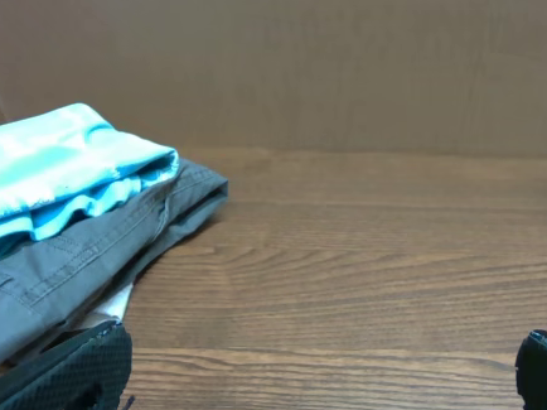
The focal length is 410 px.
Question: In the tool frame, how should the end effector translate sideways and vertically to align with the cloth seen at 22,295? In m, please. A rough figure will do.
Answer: left by 0.19 metres; down by 0.09 metres

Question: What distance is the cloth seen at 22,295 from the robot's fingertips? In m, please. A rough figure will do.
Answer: 0.24 metres

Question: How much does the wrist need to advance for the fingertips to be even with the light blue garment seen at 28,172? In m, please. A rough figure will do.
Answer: 0.22 metres

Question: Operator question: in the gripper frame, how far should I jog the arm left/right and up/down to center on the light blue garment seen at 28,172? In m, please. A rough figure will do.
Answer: left by 0.23 metres; down by 0.05 metres

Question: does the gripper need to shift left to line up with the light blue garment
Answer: yes

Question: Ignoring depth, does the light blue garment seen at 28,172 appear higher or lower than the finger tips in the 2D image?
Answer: higher

